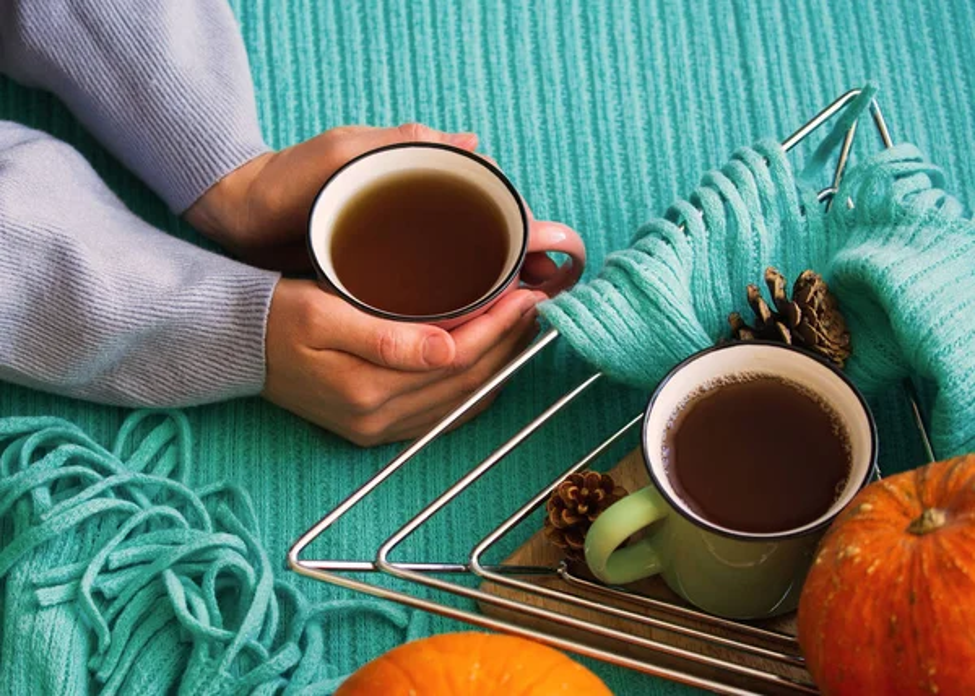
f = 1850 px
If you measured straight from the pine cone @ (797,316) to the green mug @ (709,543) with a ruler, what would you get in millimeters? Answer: 105
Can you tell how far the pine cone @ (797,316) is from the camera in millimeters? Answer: 737
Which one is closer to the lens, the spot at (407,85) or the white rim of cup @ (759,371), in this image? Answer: white rim of cup @ (759,371)
